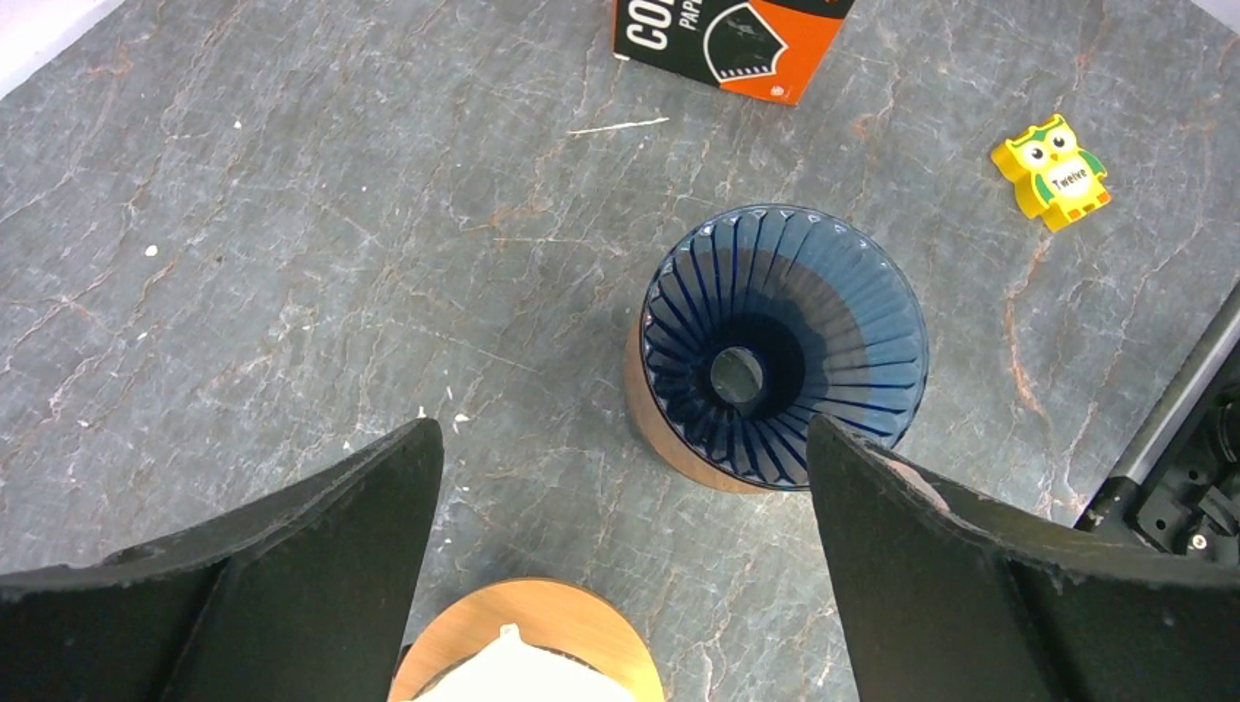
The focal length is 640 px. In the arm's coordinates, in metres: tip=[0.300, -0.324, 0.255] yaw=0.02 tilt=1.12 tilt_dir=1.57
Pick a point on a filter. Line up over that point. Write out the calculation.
Filter: pixel (777, 340)
Where the gripper would land: (613, 479)
Gap right in the picture ≈ 0.067 m
Gap up in the picture ≈ 0.050 m
Picture right, in the arm's axes = (cos(yaw), sin(yaw)) = (cos(0.02), sin(0.02)) = (1.000, 0.020)
Picture up, in the arm's axes = (-sin(yaw), cos(yaw)) = (-0.020, 1.000)
Move = gap right × picture right + gap up × picture up = 0.067 × (1.000, 0.020) + 0.050 × (-0.020, 1.000) = (0.066, 0.051) m
Goal = tip + move = (0.300, -0.324) + (0.066, 0.051) = (0.366, -0.273) m
Distance to move = √(0.066² + 0.051²) = 0.083 m
Already lined up (within 0.02 m)? 0.083 ≥ 0.02, so no
